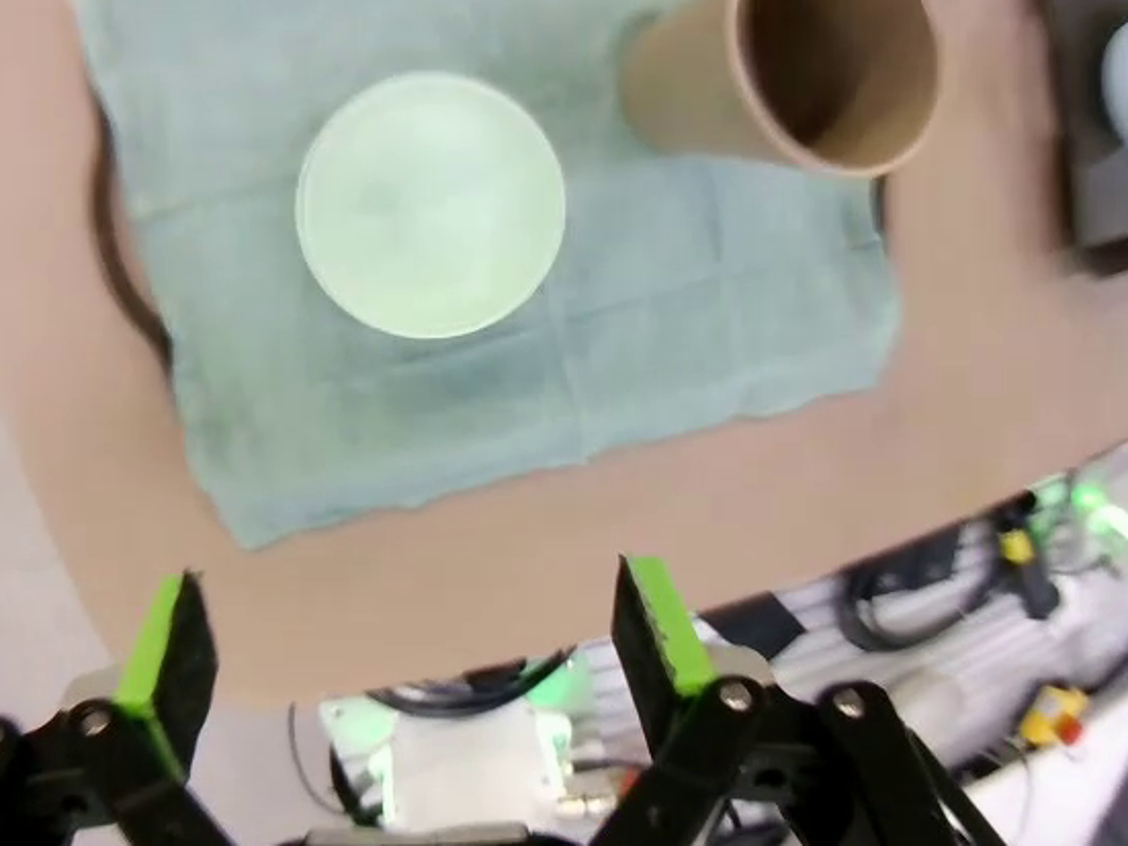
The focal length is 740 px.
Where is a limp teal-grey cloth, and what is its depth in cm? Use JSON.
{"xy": [717, 289], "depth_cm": 38.0}
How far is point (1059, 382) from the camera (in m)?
0.429
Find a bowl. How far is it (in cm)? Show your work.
Location: (430, 185)
Endpoints: (295, 205), (564, 205)
Size in the image = 564 - 295 = 269 px
Real size ≈ 12.1 cm
Depth = focal length * real size / size in the image = 740 * 12.1 / 269 = 33.3 cm
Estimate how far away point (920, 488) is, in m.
0.440
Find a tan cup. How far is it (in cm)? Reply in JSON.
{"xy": [799, 62], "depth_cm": 28.4}
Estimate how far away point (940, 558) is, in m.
0.614
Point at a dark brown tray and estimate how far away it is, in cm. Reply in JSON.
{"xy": [1100, 181], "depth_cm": 38.6}
